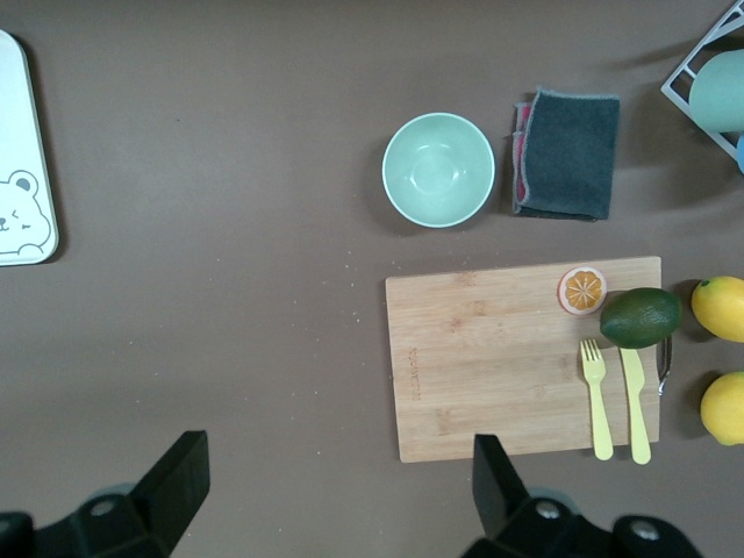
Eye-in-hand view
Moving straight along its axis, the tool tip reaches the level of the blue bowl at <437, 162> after 0.37 metres.
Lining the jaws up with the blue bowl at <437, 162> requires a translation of 0.09 metres to the right and 0.15 metres up.
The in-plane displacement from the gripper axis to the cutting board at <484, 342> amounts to 0.15 metres to the right and 0.06 metres down.
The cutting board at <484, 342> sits 0.54 metres from the camera.
